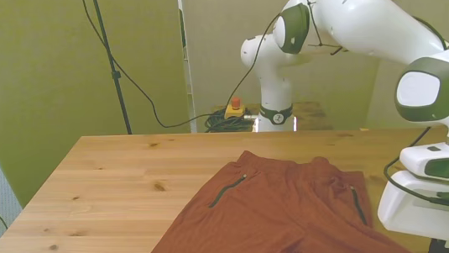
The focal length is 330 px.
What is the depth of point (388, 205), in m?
0.409
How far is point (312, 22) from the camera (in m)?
0.710
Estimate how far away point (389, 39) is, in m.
0.572
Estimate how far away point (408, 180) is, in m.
0.392
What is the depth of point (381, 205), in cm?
43.5
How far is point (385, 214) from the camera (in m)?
0.414
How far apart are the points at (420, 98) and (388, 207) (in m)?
0.143
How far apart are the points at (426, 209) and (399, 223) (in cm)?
3.5
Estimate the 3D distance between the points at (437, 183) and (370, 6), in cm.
33.5
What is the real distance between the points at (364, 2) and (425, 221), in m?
0.376
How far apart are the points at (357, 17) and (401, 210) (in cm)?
34.7
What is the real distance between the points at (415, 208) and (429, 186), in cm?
3.4
